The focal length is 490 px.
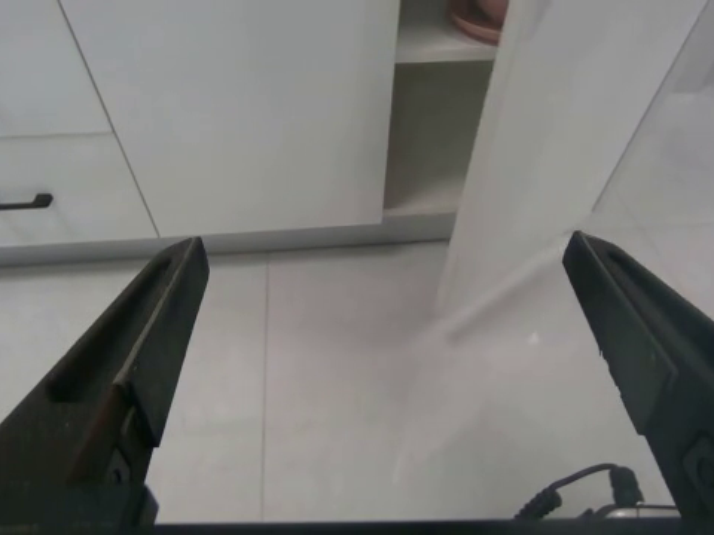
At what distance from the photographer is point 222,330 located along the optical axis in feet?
2.71

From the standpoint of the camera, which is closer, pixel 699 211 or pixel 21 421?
pixel 21 421

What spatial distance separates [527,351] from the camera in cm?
81.8

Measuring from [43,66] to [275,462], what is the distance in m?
0.60

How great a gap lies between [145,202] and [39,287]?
0.999ft

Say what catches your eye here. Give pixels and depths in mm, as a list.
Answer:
- shelf [441,43]: 613 mm
- white floor tiles [323,388]: 765 mm

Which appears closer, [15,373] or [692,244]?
[15,373]

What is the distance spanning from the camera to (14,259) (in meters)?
0.89

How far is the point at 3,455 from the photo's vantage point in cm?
6.8

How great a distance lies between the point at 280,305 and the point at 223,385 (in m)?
0.17

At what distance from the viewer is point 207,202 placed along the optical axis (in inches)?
30.39

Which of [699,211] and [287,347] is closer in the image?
[287,347]

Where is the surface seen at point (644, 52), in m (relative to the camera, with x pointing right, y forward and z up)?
(0.376, 0.636, 0.281)

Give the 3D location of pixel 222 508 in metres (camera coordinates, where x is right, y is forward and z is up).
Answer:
(-0.184, 0.651, -0.330)

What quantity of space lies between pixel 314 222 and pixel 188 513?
0.48 meters

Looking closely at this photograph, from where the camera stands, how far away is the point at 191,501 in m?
0.66

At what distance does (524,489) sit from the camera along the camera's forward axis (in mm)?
679

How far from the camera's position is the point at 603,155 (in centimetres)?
76.4
